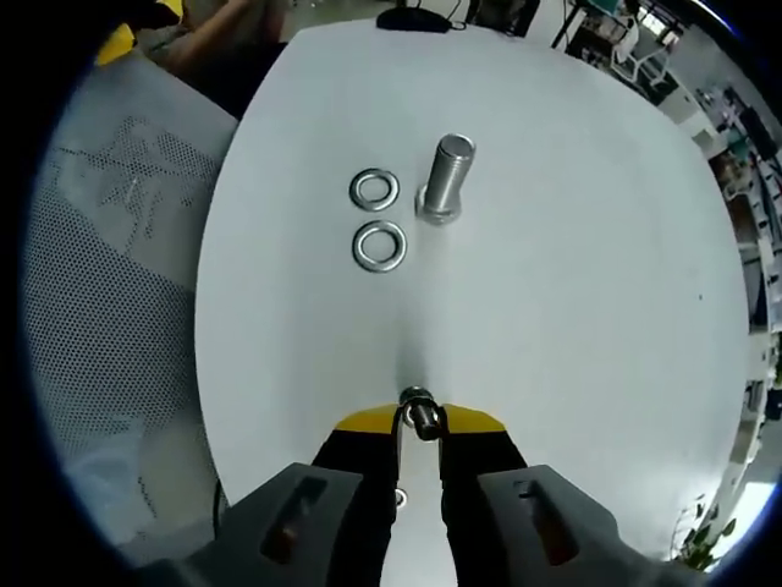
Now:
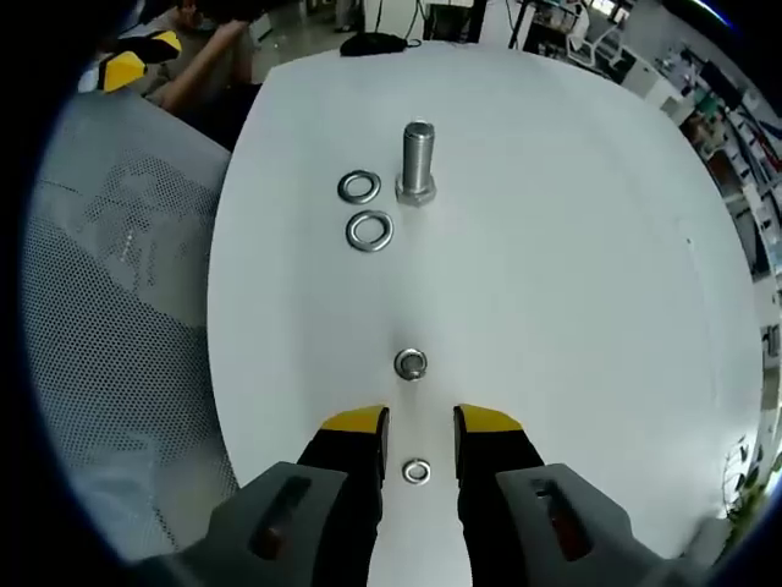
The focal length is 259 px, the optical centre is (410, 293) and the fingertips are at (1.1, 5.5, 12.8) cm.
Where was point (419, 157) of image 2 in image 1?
[451, 177]
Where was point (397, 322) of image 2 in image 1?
[403, 349]
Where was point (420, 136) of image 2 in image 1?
[458, 157]
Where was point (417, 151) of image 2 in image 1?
[450, 171]
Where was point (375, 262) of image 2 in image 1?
[383, 282]
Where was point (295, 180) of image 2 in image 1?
[302, 168]
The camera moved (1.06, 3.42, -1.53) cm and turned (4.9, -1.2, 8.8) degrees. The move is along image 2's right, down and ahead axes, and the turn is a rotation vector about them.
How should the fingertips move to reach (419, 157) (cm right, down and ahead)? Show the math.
Same point in image 1: (451, 177)
Lens distortion: too large to triangulate
Estimated depth ≈ 15.9 cm
Right of the camera ≈ 0.6 cm
Down from the camera ≈ -9.3 cm
From the fingertips = (right, down, depth) - fingertips = (0.6, -9.3, 15.9) - (1.1, 5.5, 12.8) = (-0.5, -14.8, 3.1) cm
Between the fingers? no
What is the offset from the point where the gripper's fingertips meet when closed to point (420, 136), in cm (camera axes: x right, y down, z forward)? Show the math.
Same point in image 1: (458, 157)
Lens distortion: too large to triangulate
Estimated depth ≈ 14.1 cm
Right of the camera ≈ 0.7 cm
Down from the camera ≈ -9.9 cm
From the fingertips = (right, down, depth) - fingertips = (0.7, -9.9, 14.1) - (1.1, 5.5, 12.8) = (-0.4, -15.4, 1.3) cm
Between the fingers? no
